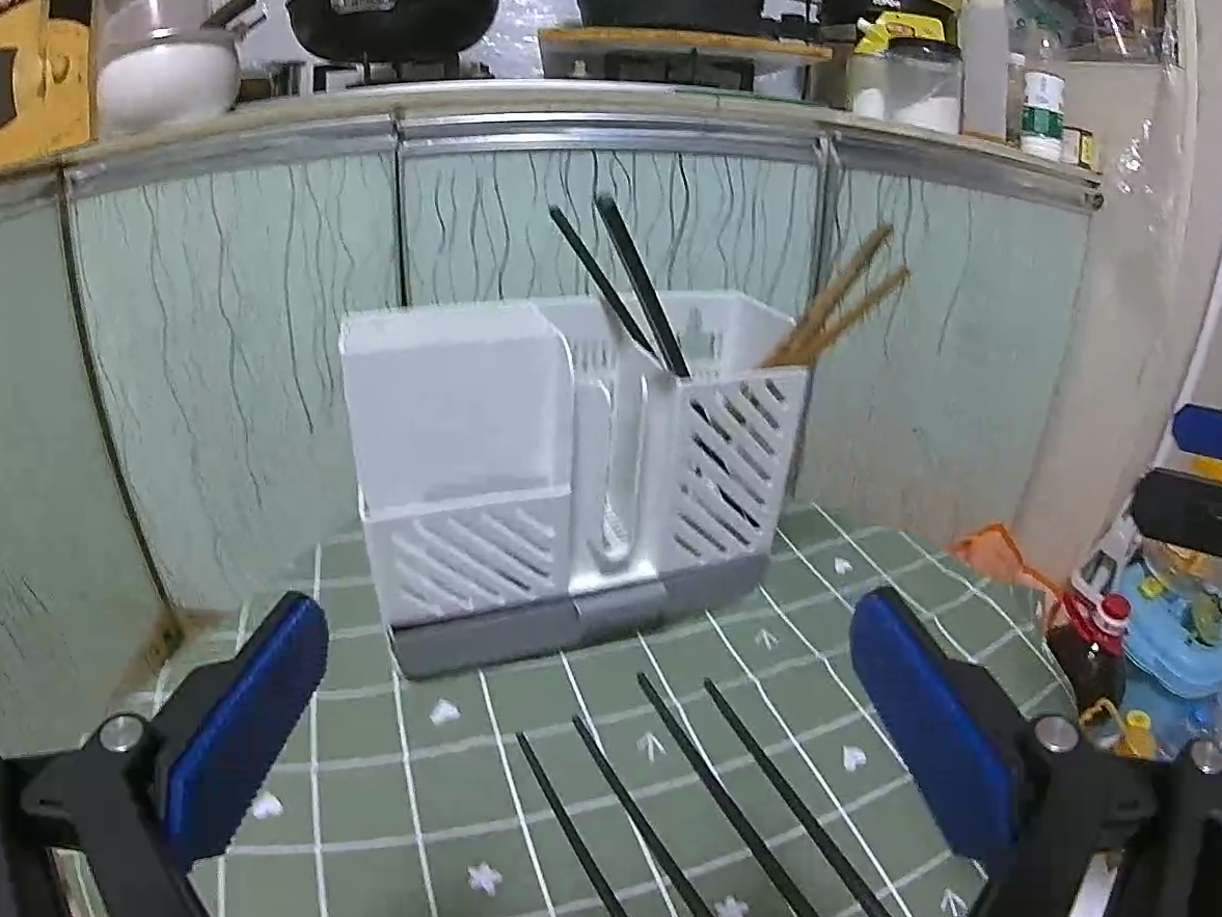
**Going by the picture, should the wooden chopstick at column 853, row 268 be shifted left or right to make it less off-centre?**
left

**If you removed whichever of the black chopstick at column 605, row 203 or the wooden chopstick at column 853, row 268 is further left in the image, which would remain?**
the wooden chopstick

